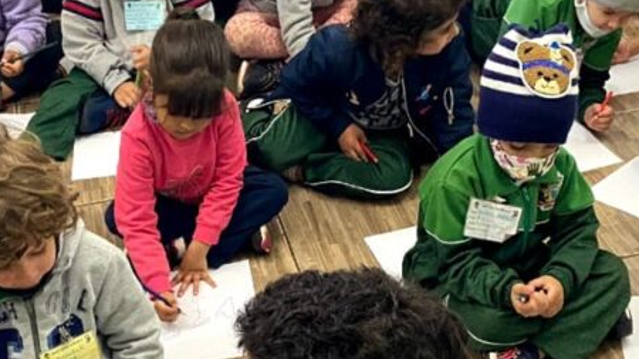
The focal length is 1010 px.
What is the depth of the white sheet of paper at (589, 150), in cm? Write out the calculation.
Edge pixels: (574, 123), (620, 163)
Real size ≈ 17.0 cm
Size in pixels = sqrt((620 - 574)^2 + (163 - 123)^2) = 61 px
Distance from the camera = focal length * real size / size in pixels = 1010 * 17.0 / 61 = 281.5 cm
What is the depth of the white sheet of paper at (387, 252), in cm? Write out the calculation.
Edge pixels: (364, 239), (416, 239)
Real size ≈ 12.7 cm
Size in pixels = 416 - 364 = 52 px
Distance from the camera = focal length * real size / size in pixels = 1010 * 12.7 / 52 = 246.7 cm
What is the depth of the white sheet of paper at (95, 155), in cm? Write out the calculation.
Edge pixels: (71, 156), (118, 156)
Real size ≈ 13.4 cm
Size in pixels = 118 - 71 = 47 px
Distance from the camera = focal length * real size / size in pixels = 1010 * 13.4 / 47 = 288.0 cm
